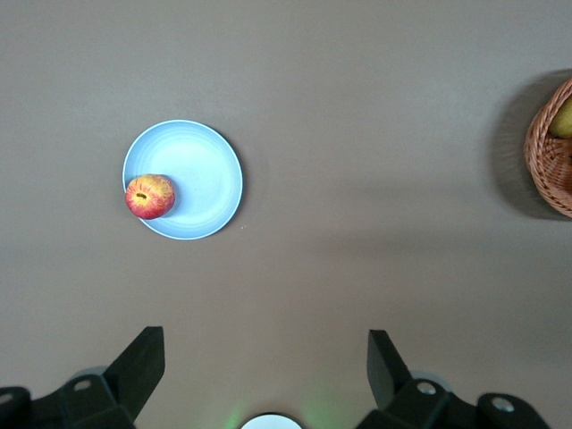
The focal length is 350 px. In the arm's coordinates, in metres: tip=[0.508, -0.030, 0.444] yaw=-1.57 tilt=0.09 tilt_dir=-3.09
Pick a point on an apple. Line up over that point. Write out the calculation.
Apple: pixel (149, 194)
Where the gripper would land: (281, 209)
Gap right in the image: about -0.205 m
Gap up in the image: about 0.036 m
Image right, in the arm's axes = (cos(yaw), sin(yaw)) = (cos(-1.57), sin(-1.57)) = (0.001, -1.000)
Image up, in the arm's axes = (-sin(yaw), cos(yaw)) = (1.000, 0.001)
Move = gap right * image right + gap up * image up = -0.205 * (0.001, -1.000) + 0.036 * (1.000, 0.001) = (0.036, 0.205) m
Target = tip + move = (0.508, -0.030) + (0.036, 0.205) = (0.544, 0.175) m
Distance to move = sqrt(0.036^2 + 0.205^2) = 0.208 m
Already lined up (within 0.02 m)? 0.208 >= 0.02, so no
